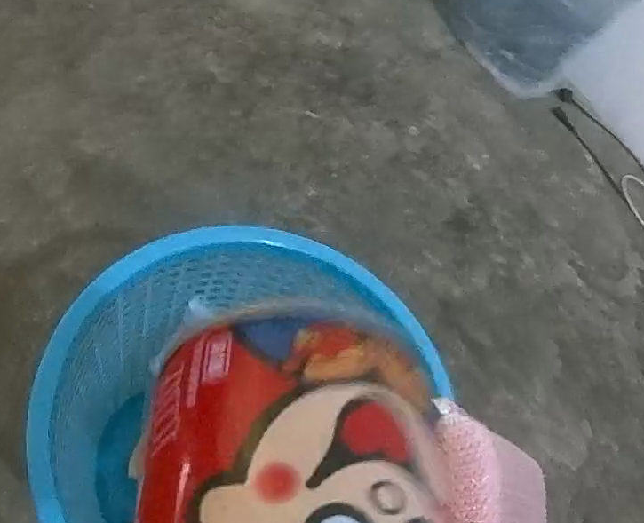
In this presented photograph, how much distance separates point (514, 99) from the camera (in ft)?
2.98

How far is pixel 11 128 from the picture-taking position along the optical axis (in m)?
0.49

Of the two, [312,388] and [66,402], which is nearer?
[312,388]

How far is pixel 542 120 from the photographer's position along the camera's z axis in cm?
92.2

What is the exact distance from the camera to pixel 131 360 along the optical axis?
0.30m

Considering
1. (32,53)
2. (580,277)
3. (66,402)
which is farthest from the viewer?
(580,277)

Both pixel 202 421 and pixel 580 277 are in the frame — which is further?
pixel 580 277

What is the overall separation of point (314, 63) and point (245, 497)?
70.8 centimetres

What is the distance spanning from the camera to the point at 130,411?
30.1 cm

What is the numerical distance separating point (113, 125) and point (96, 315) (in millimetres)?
358

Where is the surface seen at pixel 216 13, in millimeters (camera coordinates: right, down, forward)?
(-136, -350, 690)

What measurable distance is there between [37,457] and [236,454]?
16.9cm

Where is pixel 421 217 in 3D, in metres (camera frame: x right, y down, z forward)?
(0.120, -0.057, 0.659)

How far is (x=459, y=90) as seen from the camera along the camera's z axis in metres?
0.84

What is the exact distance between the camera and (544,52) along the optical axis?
871mm

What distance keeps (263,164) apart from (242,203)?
2.43 inches

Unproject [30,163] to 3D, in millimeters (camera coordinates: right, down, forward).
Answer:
(-282, -112, 484)

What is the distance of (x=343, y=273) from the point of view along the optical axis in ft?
1.05

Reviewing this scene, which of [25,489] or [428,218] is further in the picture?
[428,218]

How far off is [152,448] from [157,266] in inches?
7.59

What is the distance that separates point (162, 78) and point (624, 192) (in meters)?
0.85

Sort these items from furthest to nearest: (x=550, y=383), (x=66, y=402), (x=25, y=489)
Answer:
(x=550, y=383) → (x=25, y=489) → (x=66, y=402)

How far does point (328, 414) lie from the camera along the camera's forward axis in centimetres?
8.9
